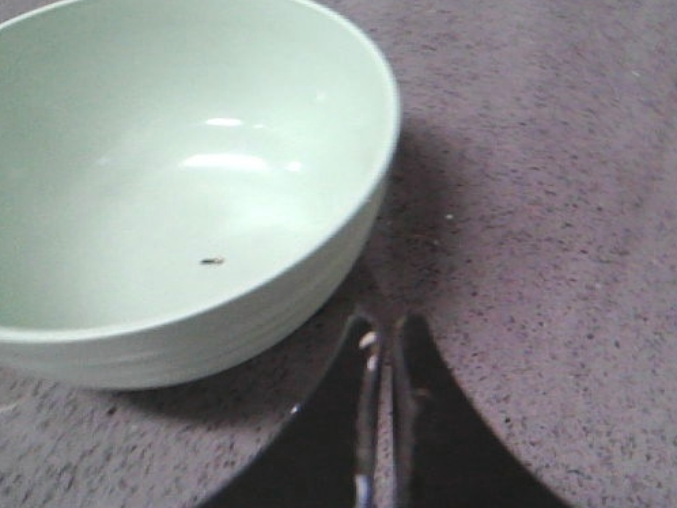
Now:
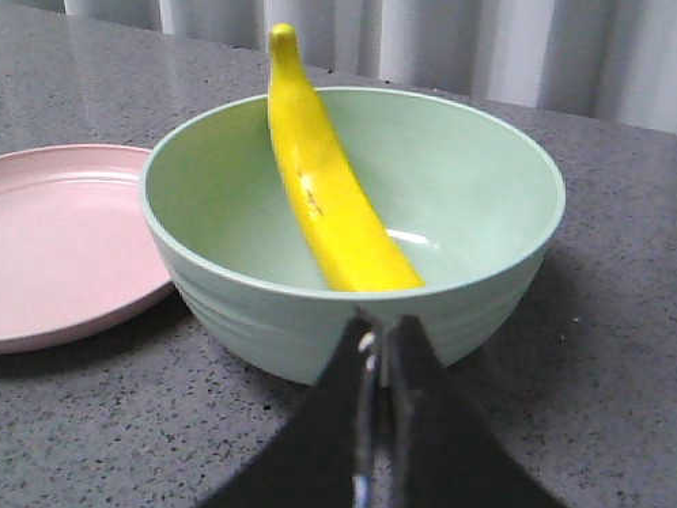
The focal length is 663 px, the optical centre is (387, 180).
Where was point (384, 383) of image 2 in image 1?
on the gripper
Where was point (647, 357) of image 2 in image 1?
[525, 246]
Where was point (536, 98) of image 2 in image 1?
out of view
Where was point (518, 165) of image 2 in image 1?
[353, 66]
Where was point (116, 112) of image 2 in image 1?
out of view
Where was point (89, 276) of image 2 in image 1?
out of view
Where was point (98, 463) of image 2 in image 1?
out of view
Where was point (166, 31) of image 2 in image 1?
out of view
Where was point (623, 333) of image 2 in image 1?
[499, 222]
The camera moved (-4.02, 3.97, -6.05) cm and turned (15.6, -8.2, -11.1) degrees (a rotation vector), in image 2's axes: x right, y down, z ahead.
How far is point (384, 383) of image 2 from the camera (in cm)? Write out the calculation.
Match in image 1: it moves with the camera, so can't triangulate
Depth by eye ≈ 9.3 cm
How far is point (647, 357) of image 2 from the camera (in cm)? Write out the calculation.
Match in image 1: (525, 246)
Lens distortion: small
Without the rotation = (525, 246) rotated by (-15.6, 8.2, 11.1) degrees = (606, 484)
Shift in y = 484 − 357 = 127 px
Pixels from centre = 484 − 180 = 304 px
Depth = (focal length × move down − pixels from centre × move ahead) ÷ shift = (663 × 3.97 − 304 × (-6.05)) ÷ 127 = (2632.11 − (-1839.2)) ÷ 127 = 4471.31 ÷ 127 = 35.2 cm
